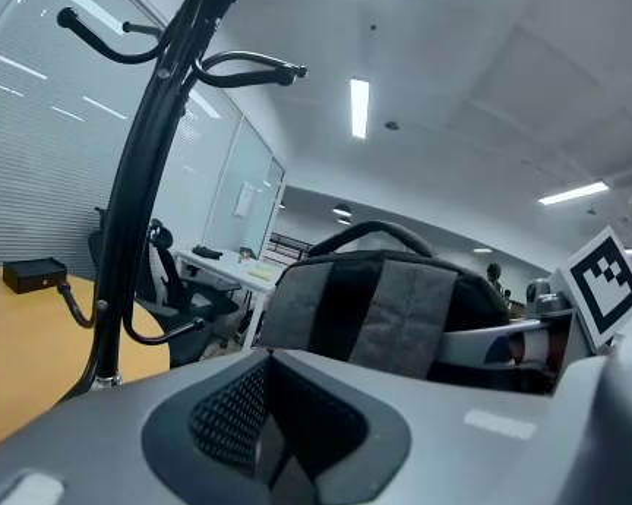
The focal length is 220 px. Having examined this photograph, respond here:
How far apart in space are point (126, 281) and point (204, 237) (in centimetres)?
218.1

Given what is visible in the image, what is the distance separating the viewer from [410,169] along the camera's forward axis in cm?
366.3

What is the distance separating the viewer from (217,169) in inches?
76.76

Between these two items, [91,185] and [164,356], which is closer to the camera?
[164,356]

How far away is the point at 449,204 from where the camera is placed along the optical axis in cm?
367.7

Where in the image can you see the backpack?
(381,308)

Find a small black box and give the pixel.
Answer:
[32, 272]

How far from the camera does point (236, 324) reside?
7.034 ft

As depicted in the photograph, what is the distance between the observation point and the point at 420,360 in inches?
7.02

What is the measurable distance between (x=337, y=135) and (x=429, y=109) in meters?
1.435

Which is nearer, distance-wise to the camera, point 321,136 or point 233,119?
point 233,119

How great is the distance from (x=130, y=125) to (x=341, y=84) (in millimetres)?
2452

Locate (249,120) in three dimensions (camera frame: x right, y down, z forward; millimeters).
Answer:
(-695, -1496, 2166)

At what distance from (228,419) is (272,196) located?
3790mm

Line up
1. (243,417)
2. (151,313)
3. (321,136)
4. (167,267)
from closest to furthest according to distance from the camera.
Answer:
(243,417) → (151,313) → (167,267) → (321,136)

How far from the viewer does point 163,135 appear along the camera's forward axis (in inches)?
6.56

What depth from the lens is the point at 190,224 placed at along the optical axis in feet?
6.015

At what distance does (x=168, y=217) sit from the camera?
1516 millimetres

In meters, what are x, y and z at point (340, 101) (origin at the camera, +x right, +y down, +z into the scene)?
(0.400, -2.009, 2.659)
